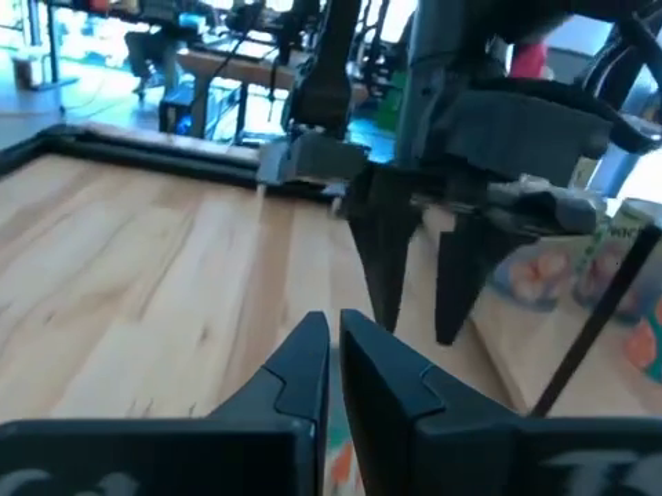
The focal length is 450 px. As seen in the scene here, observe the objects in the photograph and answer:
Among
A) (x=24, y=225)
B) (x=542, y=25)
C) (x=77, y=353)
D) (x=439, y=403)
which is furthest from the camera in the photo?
(x=24, y=225)

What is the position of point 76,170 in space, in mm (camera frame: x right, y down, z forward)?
(-341, -105, 570)

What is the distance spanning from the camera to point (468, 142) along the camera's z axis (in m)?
0.231

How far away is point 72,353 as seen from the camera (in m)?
0.301

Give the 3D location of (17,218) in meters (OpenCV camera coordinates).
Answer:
(-0.327, -0.031, 0.436)

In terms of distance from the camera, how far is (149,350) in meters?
0.321

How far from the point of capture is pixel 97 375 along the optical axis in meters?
0.289

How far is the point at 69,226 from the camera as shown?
1.462 ft

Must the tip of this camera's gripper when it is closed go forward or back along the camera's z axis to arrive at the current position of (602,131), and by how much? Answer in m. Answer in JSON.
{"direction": "forward", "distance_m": 0.101}

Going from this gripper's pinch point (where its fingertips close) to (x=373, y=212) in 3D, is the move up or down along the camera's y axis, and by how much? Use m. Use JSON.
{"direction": "up", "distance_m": 0.039}

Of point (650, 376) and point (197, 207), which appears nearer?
point (650, 376)

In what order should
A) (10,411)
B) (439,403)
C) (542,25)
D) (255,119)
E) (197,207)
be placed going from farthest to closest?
(255,119), (197,207), (10,411), (542,25), (439,403)

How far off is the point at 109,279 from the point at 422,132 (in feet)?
0.972

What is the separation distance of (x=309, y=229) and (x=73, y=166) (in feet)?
1.105

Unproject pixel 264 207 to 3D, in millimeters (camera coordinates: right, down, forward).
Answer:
(-90, -54, 593)

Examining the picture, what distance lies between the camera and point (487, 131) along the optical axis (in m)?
0.219

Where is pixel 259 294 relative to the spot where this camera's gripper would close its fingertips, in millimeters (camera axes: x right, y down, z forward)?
(-68, 23, 307)

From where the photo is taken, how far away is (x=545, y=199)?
26.4 cm

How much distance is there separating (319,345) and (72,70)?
16.010 feet

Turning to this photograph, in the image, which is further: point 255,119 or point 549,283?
point 255,119

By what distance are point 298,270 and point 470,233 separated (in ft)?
0.753

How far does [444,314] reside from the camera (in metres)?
0.279

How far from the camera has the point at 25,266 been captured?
37.3 cm

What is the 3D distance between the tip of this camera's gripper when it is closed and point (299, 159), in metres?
0.132

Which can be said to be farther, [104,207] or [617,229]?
[104,207]

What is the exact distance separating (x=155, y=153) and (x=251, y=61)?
1303 mm

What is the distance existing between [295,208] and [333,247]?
0.348 ft
